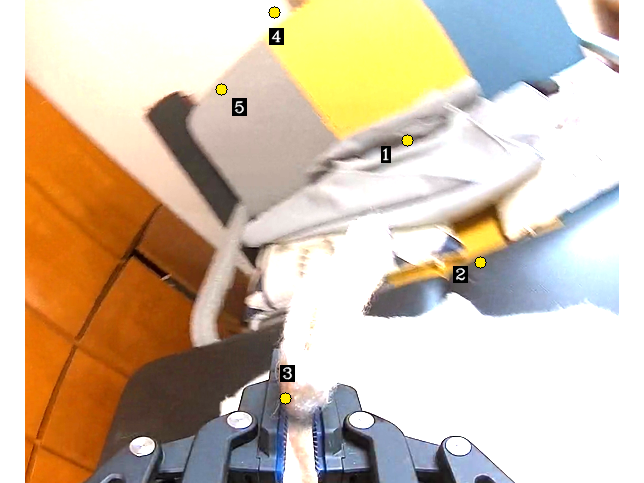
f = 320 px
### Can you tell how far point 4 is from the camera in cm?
The depth is 82.1 centimetres.

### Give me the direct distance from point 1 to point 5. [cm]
approx 56.3 centimetres

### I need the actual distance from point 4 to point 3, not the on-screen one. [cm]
Somewhere around 109.5 centimetres.

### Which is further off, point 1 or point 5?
Point 5 sits farther back.

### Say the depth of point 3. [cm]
Roughly 8.7 centimetres.

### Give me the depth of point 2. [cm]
That's 33.3 centimetres.

